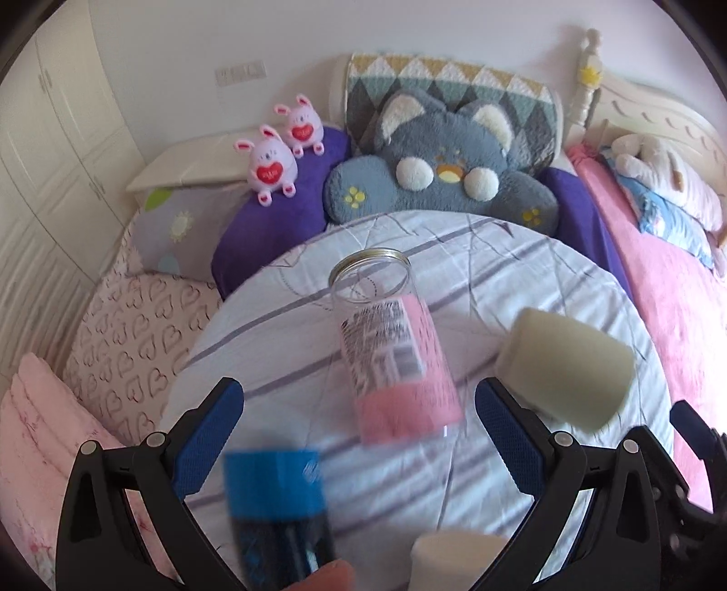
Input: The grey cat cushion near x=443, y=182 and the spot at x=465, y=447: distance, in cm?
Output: about 65.8 centimetres
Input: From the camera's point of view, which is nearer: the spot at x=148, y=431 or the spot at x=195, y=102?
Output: the spot at x=148, y=431
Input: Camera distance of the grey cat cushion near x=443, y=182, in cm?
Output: about 66.7 centimetres
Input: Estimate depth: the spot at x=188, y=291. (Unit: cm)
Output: about 82.0 centimetres
